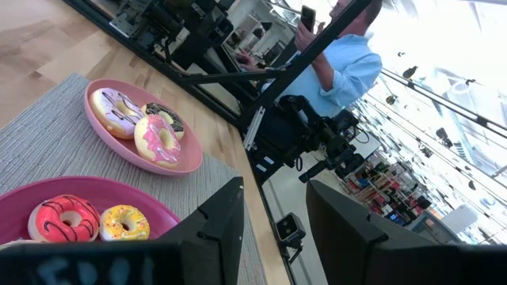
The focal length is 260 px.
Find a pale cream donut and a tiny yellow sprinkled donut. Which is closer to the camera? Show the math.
Pale cream donut: pixel (119, 114), depth: about 34.6 cm
Tiny yellow sprinkled donut: pixel (123, 222), depth: about 25.3 cm
Compare the depths: 25.3 < 34.6
Closer: tiny yellow sprinkled donut
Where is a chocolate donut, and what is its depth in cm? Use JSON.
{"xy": [157, 108], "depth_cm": 44.1}
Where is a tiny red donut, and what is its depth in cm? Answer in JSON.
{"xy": [64, 220], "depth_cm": 21.1}
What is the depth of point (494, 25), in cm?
271.7
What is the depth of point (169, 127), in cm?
39.5
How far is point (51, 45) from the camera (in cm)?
40.5
